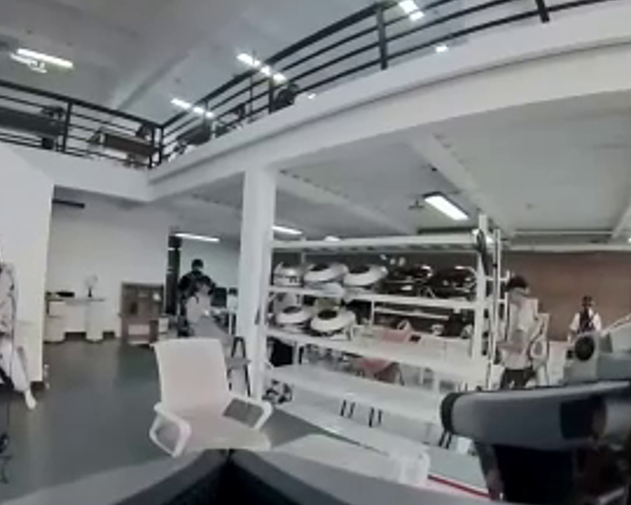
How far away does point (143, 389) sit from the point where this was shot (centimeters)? 325.0 cm.
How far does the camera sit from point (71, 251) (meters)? 4.625 m.
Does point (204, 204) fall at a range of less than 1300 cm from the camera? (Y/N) Y.
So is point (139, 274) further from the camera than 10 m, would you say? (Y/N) N.
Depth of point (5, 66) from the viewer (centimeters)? 501.5 cm.
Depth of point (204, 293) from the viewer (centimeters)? 432.9 cm.
